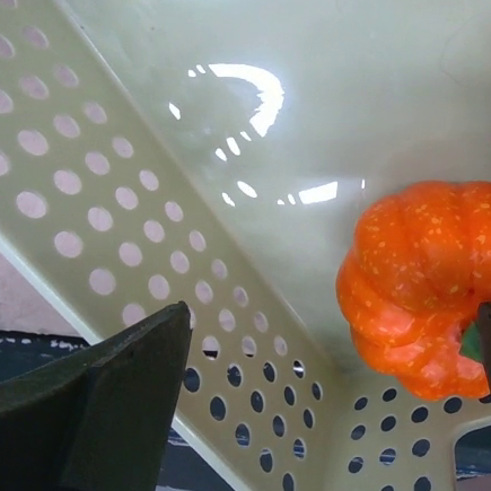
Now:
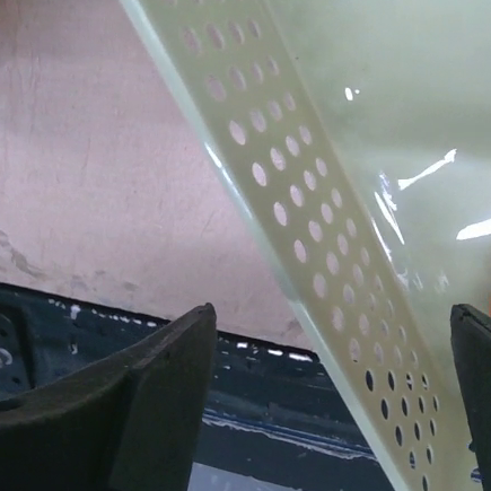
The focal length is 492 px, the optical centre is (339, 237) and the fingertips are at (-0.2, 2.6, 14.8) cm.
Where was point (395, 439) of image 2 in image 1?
[234, 440]
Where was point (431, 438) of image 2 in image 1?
[305, 431]
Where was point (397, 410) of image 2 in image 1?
[243, 406]
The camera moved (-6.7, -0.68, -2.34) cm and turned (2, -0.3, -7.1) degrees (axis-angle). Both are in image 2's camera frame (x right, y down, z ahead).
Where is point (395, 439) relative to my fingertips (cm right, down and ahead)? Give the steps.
Match in image 1: (234, 440)
Lens distortion: small
Without the rotation = (234, 440) rotated by (-2, 0.3, 7.1) degrees = (209, 445)
Shift in x = 209 - 395 = -186 px
Pixels from centre = 209 - 339 = -130 px
Depth = (focal length * move right - pixels from centre * move ahead) / shift = (492 * (-6.7) - (-130) * (-2.34)) / (-186) = (-3296.4 - 304.2) / (-186) = -3600.6 / (-186) = 19.4 cm
Right of the camera = (x - centre x) * depth / focal length = (395 - 339) * 19.4 / 492 = 2.2 cm
Down from the camera = (y - centre y) * depth / focal length = (439 - 237) * 19.4 / 492 = 8.0 cm
From the fingertips = (right, down, depth) - fingertips = (2.2, 8.0, 19.4) - (-0.2, 2.6, 14.8) = (2.4, 5.4, 4.6) cm
Would closing now pinch that exact spot? no
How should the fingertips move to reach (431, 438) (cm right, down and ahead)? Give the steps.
Match in image 1: (305, 431)
Lens distortion: small
Without the rotation = (305, 431) rotated by (-2, 0.3, 7.1) degrees = (282, 445)
Shift in x = 282 - 431 = -149 px
Pixels from centre = 282 - 339 = -57 px
Depth = (focal length * move right - pixels from centre * move ahead) / shift = (492 * (-6.7) - (-57) * (-2.34)) / (-149) = (-3296.4 - 133.38) / (-149) = -3429.78 / (-149) = 23.0 cm
Right of the camera = (x - centre x) * depth / focal length = (431 - 339) * 23.0 / 492 = 4.3 cm
Down from the camera = (y - centre y) * depth / focal length = (438 - 237) * 23.0 / 492 = 9.4 cm
From the fingertips = (right, down, depth) - fingertips = (4.3, 9.4, 23.0) - (-0.2, 2.6, 14.8) = (4.5, 6.8, 8.2) cm
Would closing now pinch that exact spot? no
